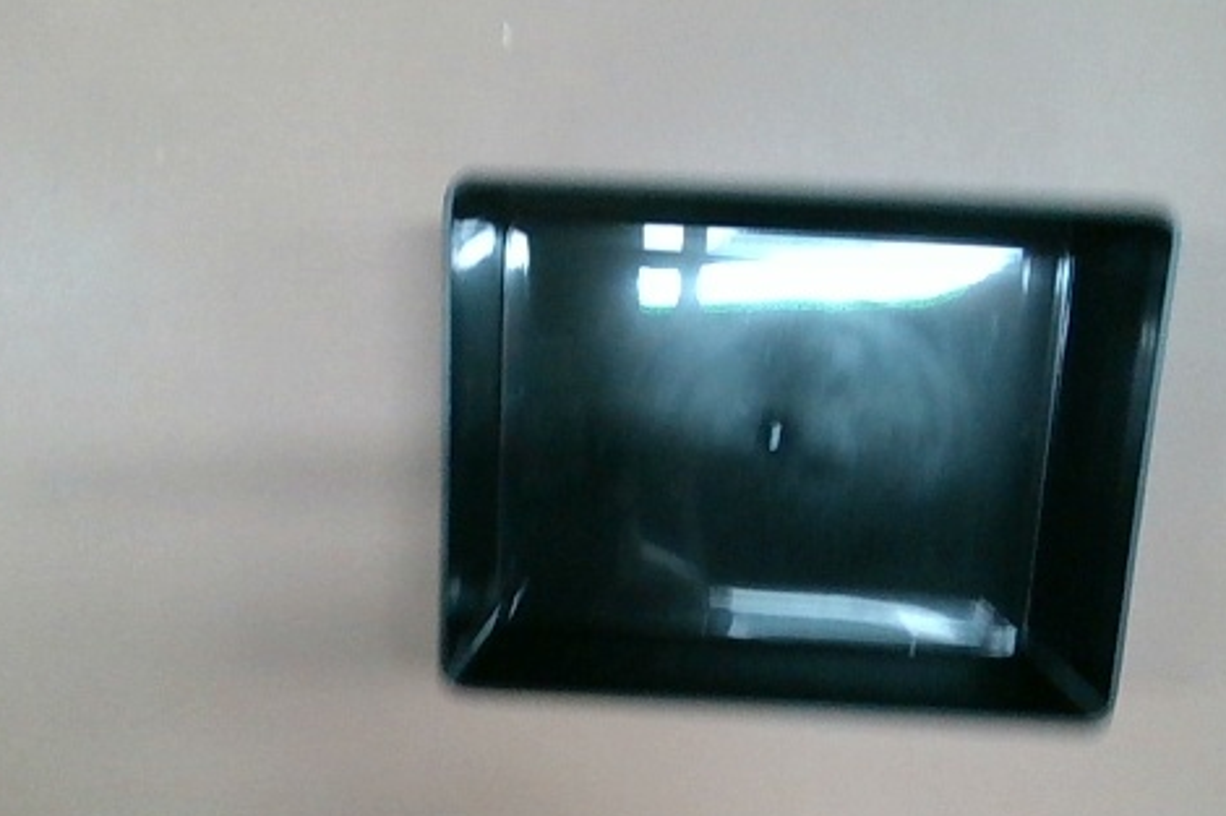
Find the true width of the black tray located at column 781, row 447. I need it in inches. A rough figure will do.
14 in
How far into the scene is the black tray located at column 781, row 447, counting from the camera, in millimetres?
557 mm
